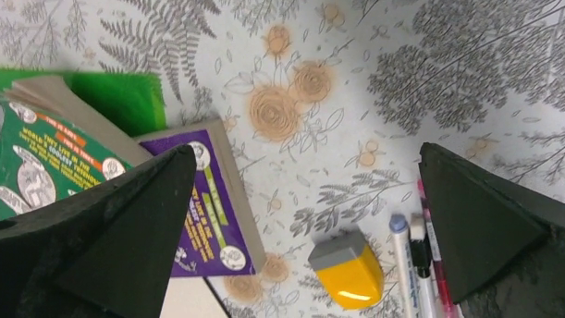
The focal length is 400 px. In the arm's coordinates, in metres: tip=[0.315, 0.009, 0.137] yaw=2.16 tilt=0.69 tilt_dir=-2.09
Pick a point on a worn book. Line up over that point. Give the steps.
Worn book: at (222, 250)
Spot straight below the gripper: (378, 79)
Gap right in the image ≈ -0.119 m
Gap up in the image ≈ -0.146 m
Image right, in the arm's axes = (cos(yaw), sin(yaw)) = (cos(2.16), sin(2.16)) = (-0.556, 0.831)
Image up, in the arm's axes = (-sin(yaw), cos(yaw)) = (-0.831, -0.556)
Move = gap right * image right + gap up * image up = -0.119 * (-0.556, 0.831) + (-0.146) * (-0.831, -0.556) = (0.187, -0.018) m
Goal = tip + move = (0.315, 0.009) + (0.187, -0.018) = (0.502, -0.009) m
Distance to move = sqrt(0.187^2 + (-0.018)^2) = 0.188 m
Lined up already (within 0.02 m)? 0.188 >= 0.02, so no
